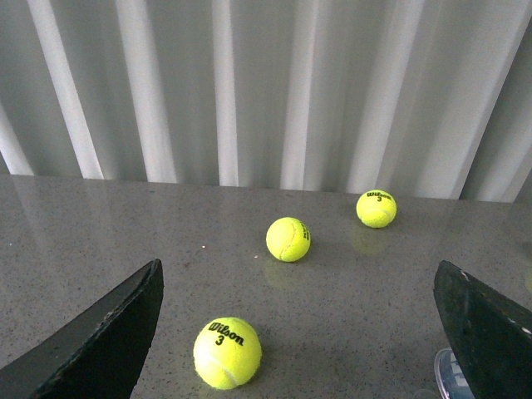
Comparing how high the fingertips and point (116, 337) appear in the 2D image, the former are higher.
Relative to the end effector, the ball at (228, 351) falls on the left.
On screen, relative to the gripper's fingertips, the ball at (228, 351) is lower.
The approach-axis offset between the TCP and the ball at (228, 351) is 124 millimeters.
